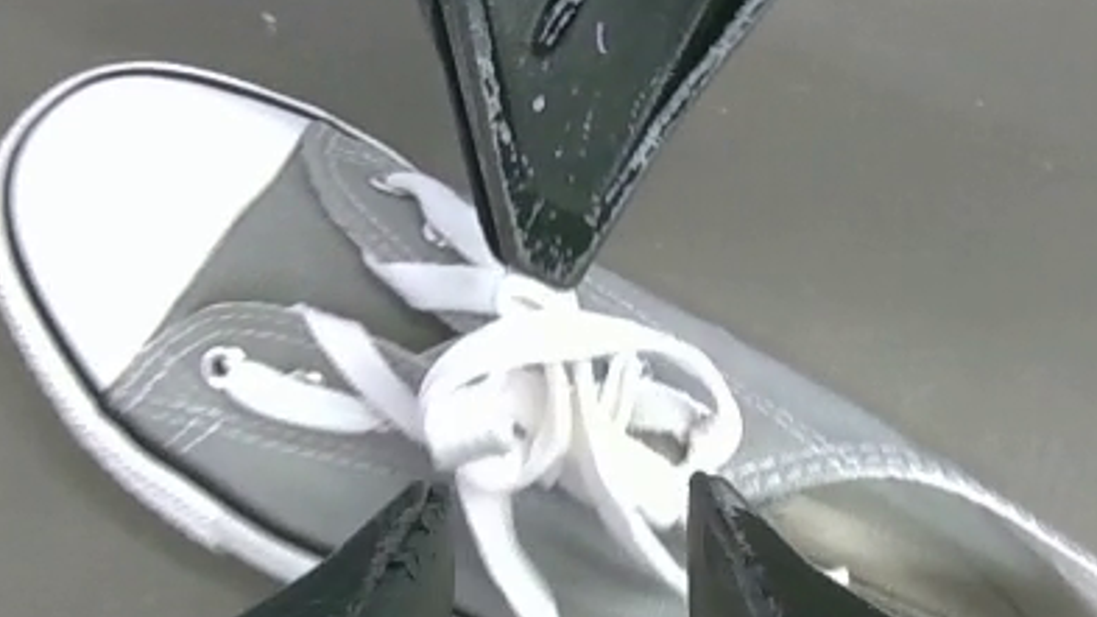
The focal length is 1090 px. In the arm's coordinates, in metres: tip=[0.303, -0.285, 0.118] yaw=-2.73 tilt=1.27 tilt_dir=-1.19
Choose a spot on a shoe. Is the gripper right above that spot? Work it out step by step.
Shoe: pixel (269, 319)
Going straight down, the gripper lands at: (547, 585)
Offset right in the image ≈ -0.054 m
Offset up in the image ≈ 0.049 m
Image right, in the arm's axes = (cos(yaw), sin(yaw)) = (cos(-2.73), sin(-2.73)) = (-0.916, -0.400)
Image up, in the arm's axes = (-sin(yaw), cos(yaw)) = (0.400, -0.916)
Move = offset right × image right + offset up × image up = -0.054 × (-0.916, -0.400) + 0.049 × (0.400, -0.916) = (0.069, -0.023) m
Goal = tip + move = (0.303, -0.285) + (0.069, -0.023) = (0.372, -0.308) m
Length of the move = √(0.069² + (-0.023)²) = 0.073 m
Lined up (within 0.02 m)? 0.073 ≥ 0.02, so no
